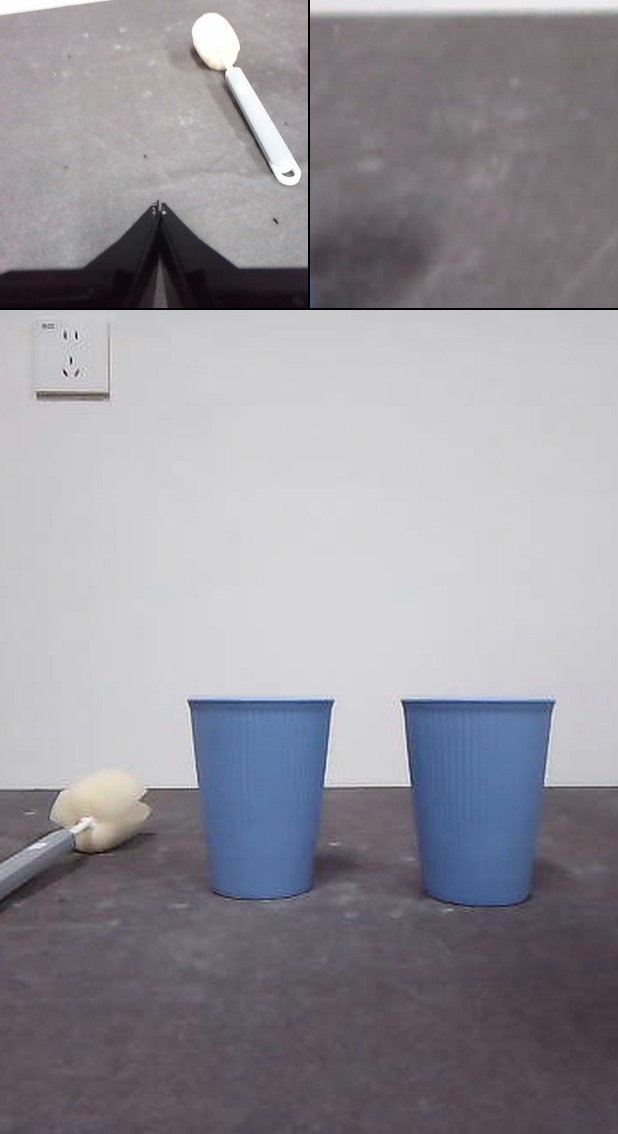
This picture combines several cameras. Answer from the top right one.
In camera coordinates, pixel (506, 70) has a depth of 63cm.
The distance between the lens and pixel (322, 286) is 39cm.
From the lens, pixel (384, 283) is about 39cm away.
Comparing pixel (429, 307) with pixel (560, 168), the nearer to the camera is pixel (429, 307).
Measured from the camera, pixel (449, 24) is 75cm away.
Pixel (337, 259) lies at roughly 41cm from the camera.
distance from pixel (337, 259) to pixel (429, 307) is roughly 7cm
